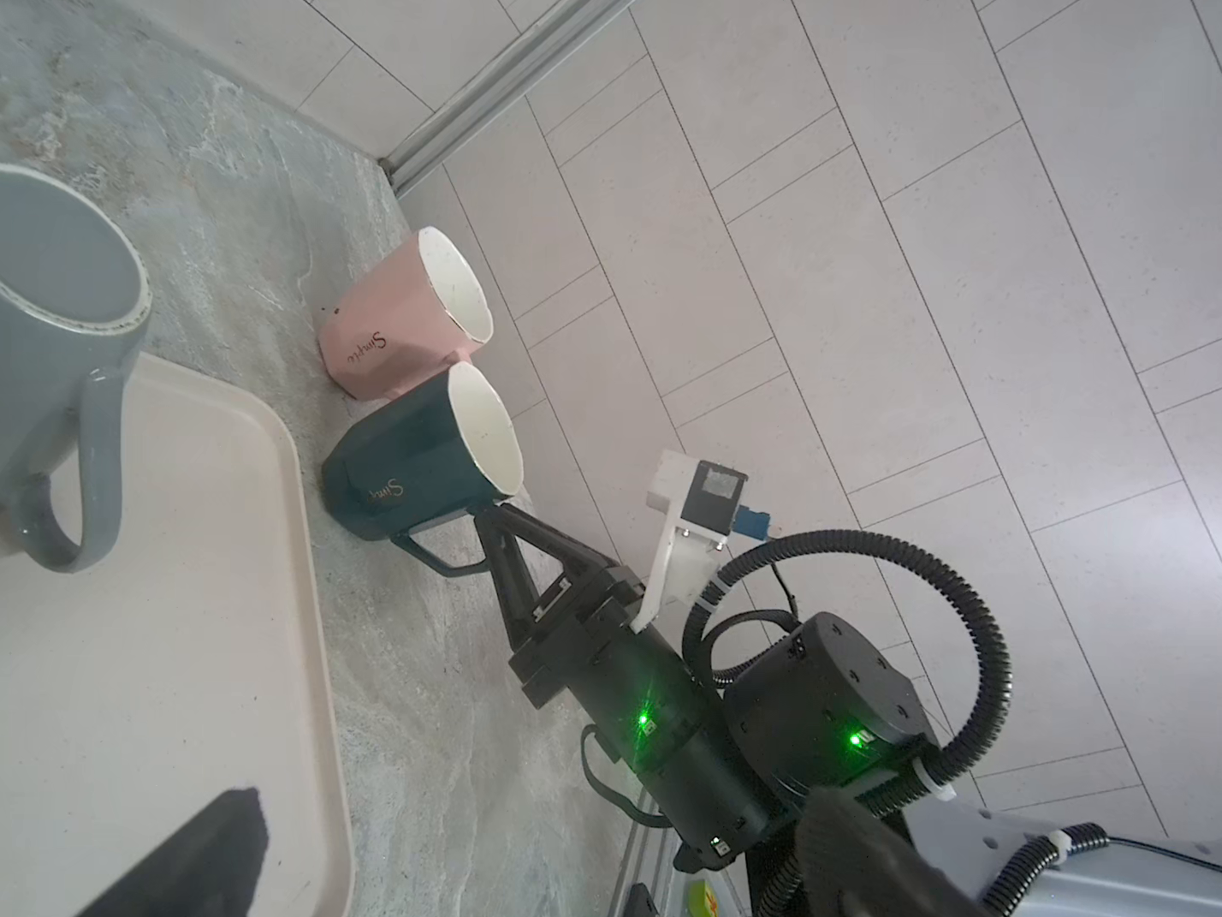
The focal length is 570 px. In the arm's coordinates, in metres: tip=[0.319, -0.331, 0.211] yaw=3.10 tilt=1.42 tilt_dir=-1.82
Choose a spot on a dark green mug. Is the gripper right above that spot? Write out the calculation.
Dark green mug: at (425, 461)
Where the gripper would land: below the image
Offset right in the image: about 0.050 m
Offset up in the image: about 0.216 m
Image right, in the arm's axes = (cos(yaw), sin(yaw)) = (cos(3.10), sin(3.10)) = (-0.999, 0.042)
Image up, in the arm's axes = (-sin(yaw), cos(yaw)) = (-0.042, -0.999)
Move = offset right * image right + offset up * image up = 0.050 * (-0.999, 0.042) + 0.216 * (-0.042, -0.999) = (-0.059, -0.214) m
New position = tip + move = (0.319, -0.331) + (-0.059, -0.214) = (0.260, -0.545) m
Distance to move = sqrt((-0.059)^2 + (-0.214)^2) = 0.222 m
Lined up (within 0.02 m)? 0.222 >= 0.02, so no
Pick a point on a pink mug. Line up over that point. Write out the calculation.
Pink mug: at (408, 322)
Where the gripper would land: below the image
Offset right in the image: about 0.014 m
Offset up in the image: about 0.317 m
Image right, in the arm's axes = (cos(yaw), sin(yaw)) = (cos(3.10), sin(3.10)) = (-0.999, 0.042)
Image up, in the arm's axes = (-sin(yaw), cos(yaw)) = (-0.042, -0.999)
Move = offset right * image right + offset up * image up = 0.014 * (-0.999, 0.042) + 0.317 * (-0.042, -0.999) = (-0.027, -0.316) m
New position = tip + move = (0.319, -0.331) + (-0.027, -0.316) = (0.292, -0.647) m
Distance to move = sqrt((-0.027)^2 + (-0.316)^2) = 0.317 m
Lined up before moving (within 0.02 m)? 0.317 >= 0.02, so no
